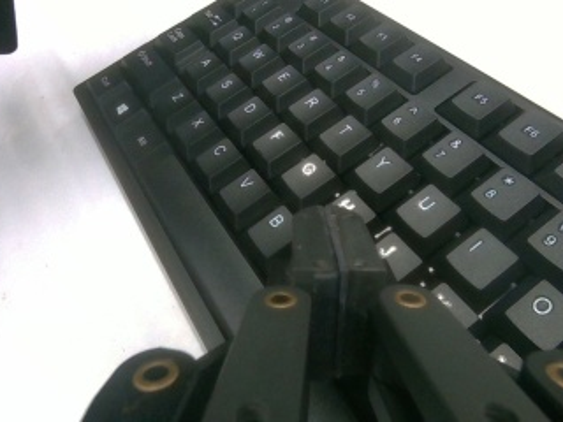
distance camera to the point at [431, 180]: 11.7 centimeters
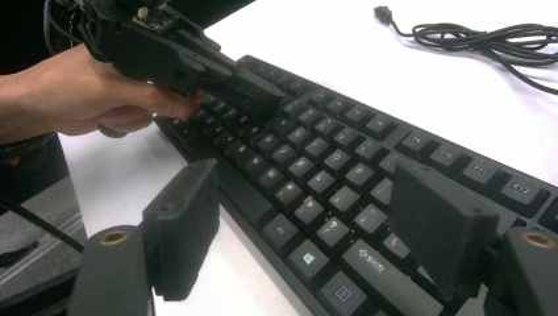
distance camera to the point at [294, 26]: 39.1 centimeters
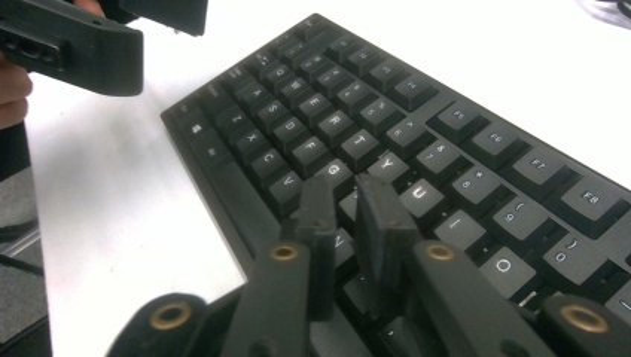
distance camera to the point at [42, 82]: 29.8 centimeters
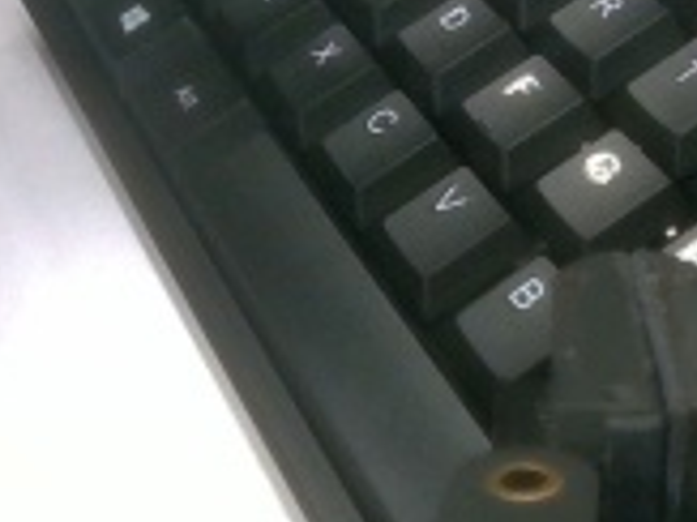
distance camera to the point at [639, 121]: 12.4 centimeters
